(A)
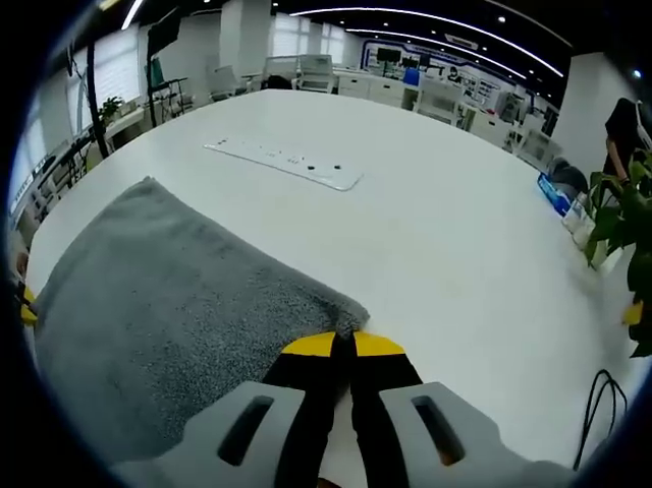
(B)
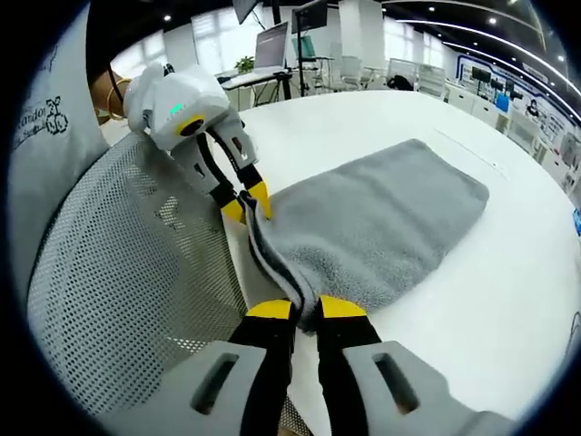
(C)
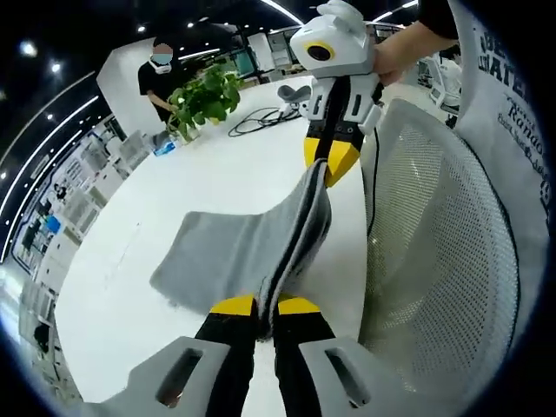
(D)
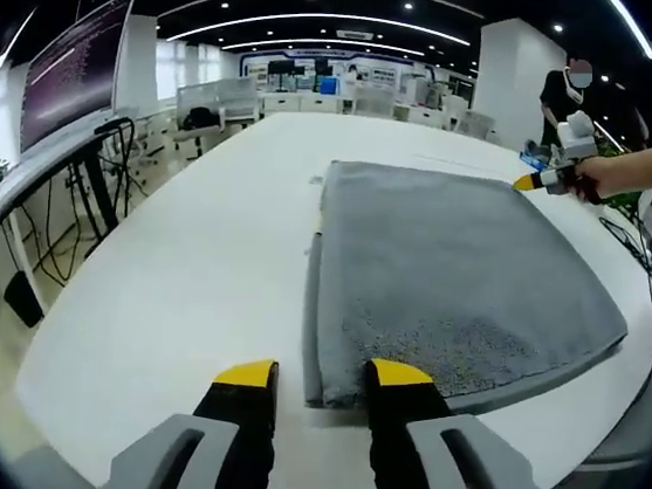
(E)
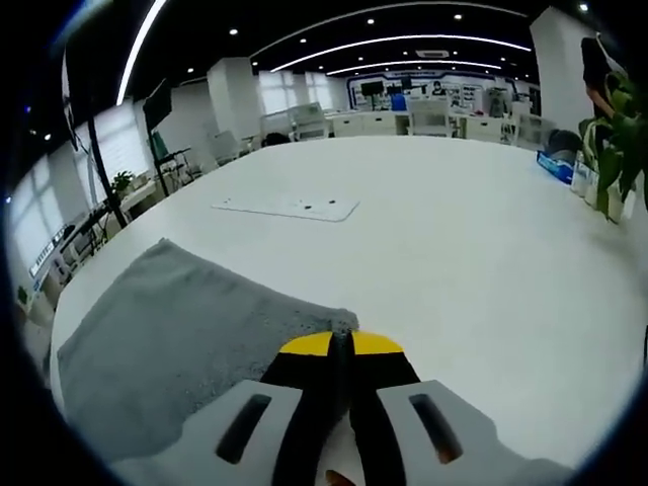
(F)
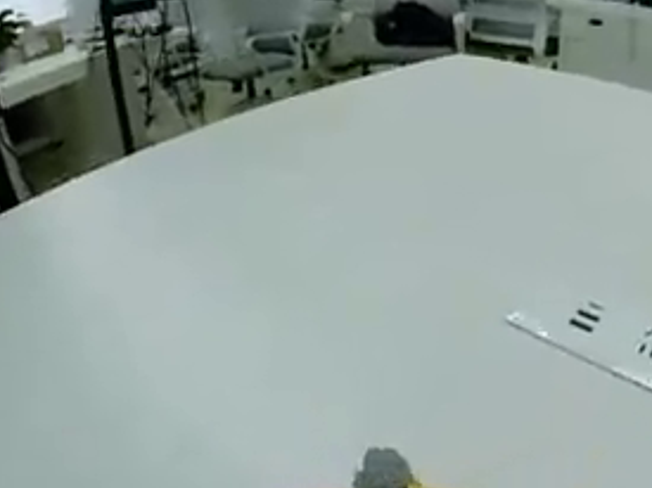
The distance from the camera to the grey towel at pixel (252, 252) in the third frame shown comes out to 29.4 centimetres.
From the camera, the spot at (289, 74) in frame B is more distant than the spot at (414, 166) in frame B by 51.7 centimetres.
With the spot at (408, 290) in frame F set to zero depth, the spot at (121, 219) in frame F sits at 12.1 centimetres.
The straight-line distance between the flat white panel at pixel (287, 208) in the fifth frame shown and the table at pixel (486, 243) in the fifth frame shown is 26.2 centimetres.
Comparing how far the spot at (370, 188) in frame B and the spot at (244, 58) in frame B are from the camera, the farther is the spot at (244, 58) in frame B.
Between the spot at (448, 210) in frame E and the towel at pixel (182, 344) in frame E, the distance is 30.4 centimetres.
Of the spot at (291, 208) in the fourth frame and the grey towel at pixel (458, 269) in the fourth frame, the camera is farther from the spot at (291, 208) in the fourth frame.
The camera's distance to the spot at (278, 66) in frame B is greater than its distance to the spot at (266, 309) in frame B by 54.1 centimetres.
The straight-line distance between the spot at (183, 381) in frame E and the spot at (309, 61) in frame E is 669.9 centimetres.
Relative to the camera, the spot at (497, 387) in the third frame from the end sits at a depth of 10.3 centimetres.
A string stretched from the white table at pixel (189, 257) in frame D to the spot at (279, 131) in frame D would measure 50.2 centimetres.
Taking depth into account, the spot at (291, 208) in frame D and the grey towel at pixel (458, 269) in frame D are 17.6 centimetres apart.
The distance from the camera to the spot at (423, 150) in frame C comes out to 18.5 centimetres.
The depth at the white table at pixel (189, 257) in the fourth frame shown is 18.9 centimetres.
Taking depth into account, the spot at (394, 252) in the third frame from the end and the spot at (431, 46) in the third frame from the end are 650.3 centimetres apart.
